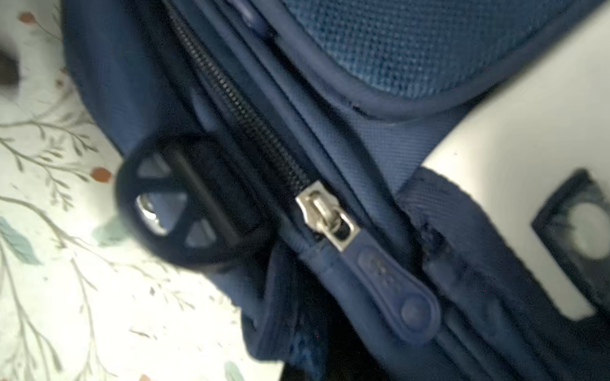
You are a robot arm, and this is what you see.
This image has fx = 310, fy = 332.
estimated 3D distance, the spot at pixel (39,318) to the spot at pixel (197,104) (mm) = 123
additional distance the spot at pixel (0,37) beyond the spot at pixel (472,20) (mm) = 71
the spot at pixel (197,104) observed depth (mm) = 94
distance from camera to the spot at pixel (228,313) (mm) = 141
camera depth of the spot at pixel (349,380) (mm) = 73
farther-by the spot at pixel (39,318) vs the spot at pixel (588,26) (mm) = 60
